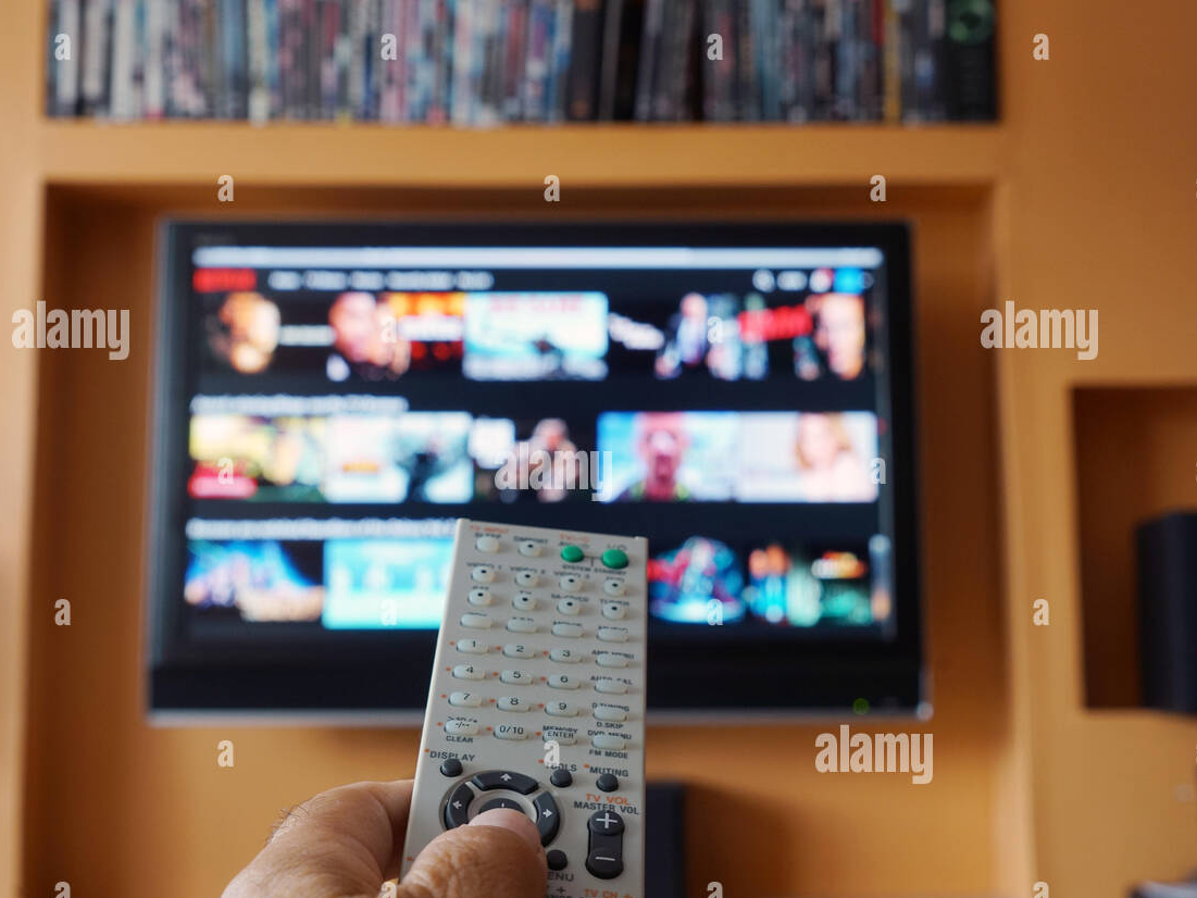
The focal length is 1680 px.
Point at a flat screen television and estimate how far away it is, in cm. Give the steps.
Pixel: (531, 437)
Edges: (152, 453), (910, 453)
Size in the image = 910 − 152 = 758 px
Physical size ≈ 85.0 cm
Distance = focal length × physical size / size in the image = 1680 × 85.0 / 758 = 188.4 cm
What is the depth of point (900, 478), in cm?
187.8
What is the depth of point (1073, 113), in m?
1.96
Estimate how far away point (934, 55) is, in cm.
195.5
